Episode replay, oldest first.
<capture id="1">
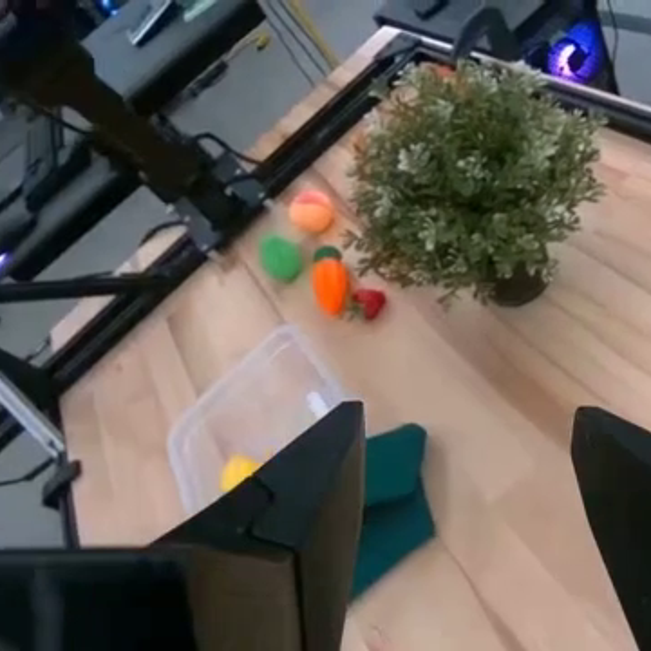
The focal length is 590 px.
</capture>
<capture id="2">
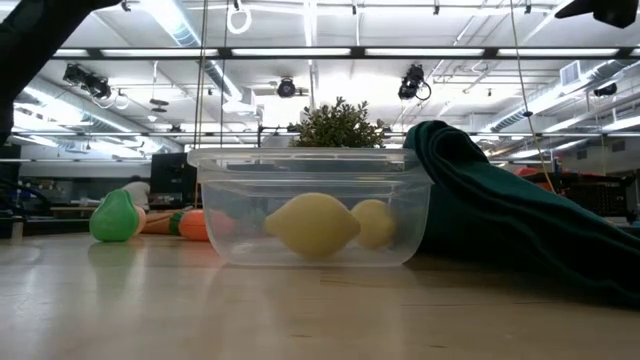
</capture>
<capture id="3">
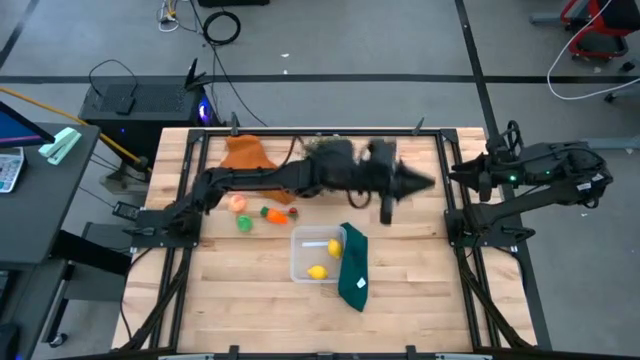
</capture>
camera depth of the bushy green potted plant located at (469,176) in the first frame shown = 39.0 cm
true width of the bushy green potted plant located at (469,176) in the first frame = 18.5 cm
